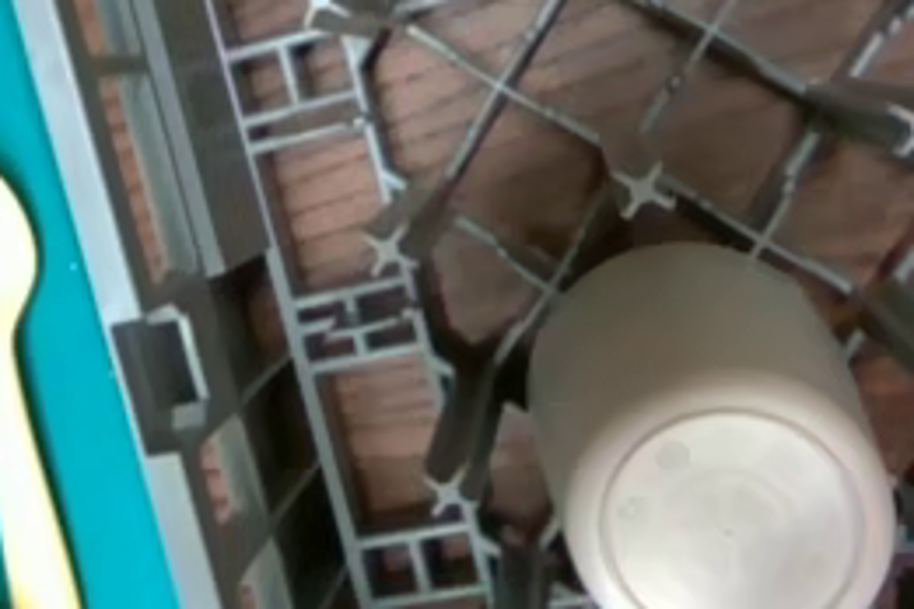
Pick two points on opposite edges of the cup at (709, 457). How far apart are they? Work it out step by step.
Real size: about 5.5 cm
Edge pixels: (561, 513), (857, 402)
Size in the image = sqrt((857 - 561)^2 + (513 - 402)^2) = 316 px
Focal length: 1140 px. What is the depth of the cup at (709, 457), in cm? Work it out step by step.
Depth = focal length * real size / size in the image = 1140 * 5.5 / 316 = 19.8 cm
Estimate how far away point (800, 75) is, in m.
0.29
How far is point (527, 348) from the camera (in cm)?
31.4
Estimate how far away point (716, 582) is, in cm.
19.8
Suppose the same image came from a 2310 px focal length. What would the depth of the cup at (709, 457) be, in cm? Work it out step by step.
Depth = focal length * real size / size in the image = 2310 * 5.5 / 316 = 40.2 cm
